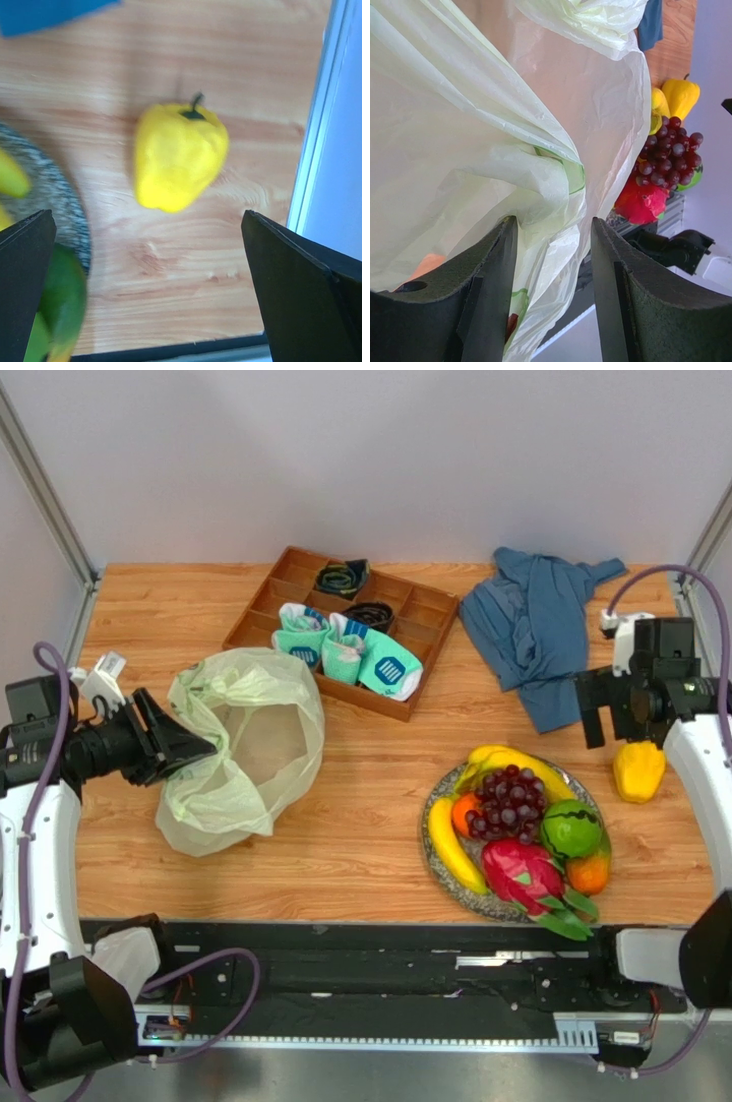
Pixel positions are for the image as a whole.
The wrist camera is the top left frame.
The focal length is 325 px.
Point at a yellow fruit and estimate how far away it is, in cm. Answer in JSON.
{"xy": [179, 154], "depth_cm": 24.3}
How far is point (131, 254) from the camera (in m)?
0.329
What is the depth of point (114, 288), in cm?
33.6
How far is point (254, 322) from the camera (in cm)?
39.6
